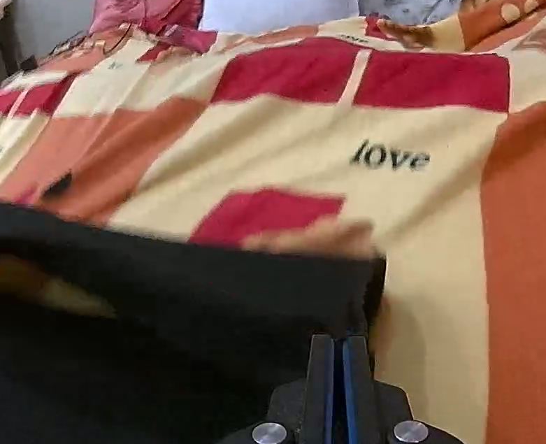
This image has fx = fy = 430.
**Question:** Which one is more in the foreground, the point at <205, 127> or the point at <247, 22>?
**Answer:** The point at <205, 127>

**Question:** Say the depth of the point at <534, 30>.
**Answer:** 40.7 cm

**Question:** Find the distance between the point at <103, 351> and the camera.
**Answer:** 19.8 cm

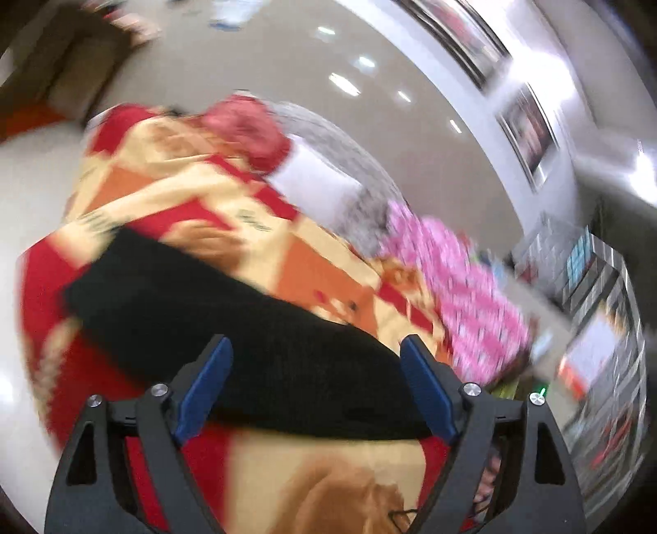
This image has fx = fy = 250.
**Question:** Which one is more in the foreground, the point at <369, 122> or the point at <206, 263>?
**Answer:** The point at <206, 263>

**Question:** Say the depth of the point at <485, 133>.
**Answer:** 137.5 cm

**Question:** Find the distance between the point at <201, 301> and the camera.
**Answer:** 18.2 cm

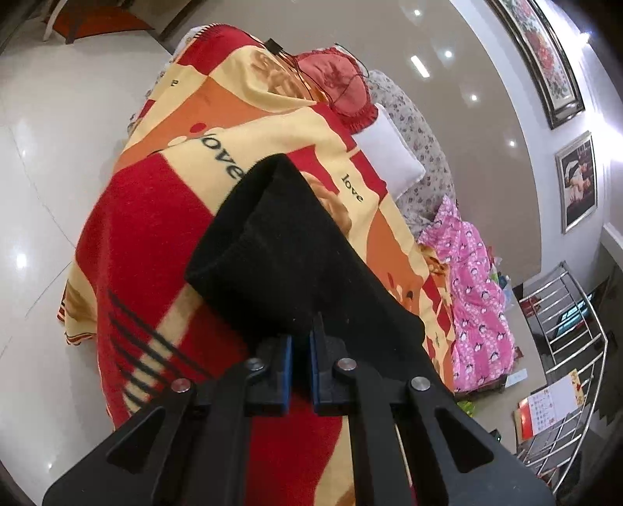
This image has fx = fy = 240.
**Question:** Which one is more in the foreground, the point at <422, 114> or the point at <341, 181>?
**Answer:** The point at <341, 181>

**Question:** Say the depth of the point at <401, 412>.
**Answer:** 6.1 cm

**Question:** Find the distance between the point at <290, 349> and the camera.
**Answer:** 9.2 cm

